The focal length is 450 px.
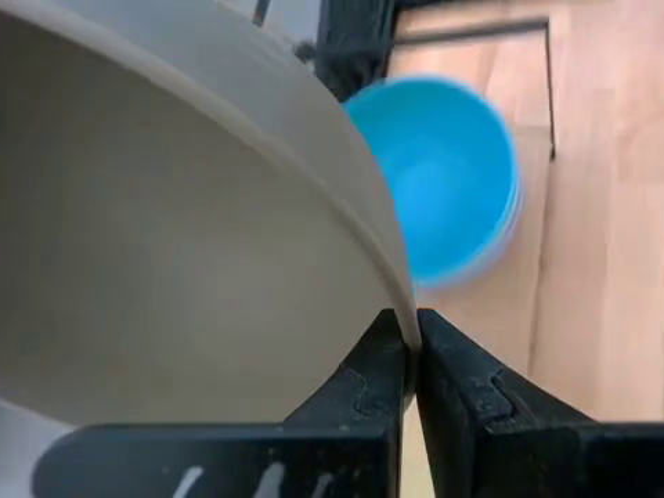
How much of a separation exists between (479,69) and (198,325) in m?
0.45

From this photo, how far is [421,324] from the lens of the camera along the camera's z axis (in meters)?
0.09

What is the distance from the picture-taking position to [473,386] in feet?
0.21

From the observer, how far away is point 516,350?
0.35 meters

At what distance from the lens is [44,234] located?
0.508 feet

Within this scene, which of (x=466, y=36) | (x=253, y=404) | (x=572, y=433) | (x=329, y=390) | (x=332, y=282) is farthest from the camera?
(x=466, y=36)

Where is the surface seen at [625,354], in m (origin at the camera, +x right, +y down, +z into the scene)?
(0.241, 0.087, 0.343)

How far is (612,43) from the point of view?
42.1 cm

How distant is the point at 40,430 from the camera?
6.237 ft

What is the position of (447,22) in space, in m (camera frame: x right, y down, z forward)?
(0.138, -0.270, 0.524)

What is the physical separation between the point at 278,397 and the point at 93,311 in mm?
73

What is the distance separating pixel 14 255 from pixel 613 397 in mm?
396

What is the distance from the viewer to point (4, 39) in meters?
0.11

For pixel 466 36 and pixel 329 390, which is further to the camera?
pixel 466 36

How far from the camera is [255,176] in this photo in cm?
13.0

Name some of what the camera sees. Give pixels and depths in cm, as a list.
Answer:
- small olive-grey plastic bowl (137, 237): 15.8 cm

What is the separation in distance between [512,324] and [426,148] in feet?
0.53

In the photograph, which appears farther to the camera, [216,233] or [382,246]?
[216,233]
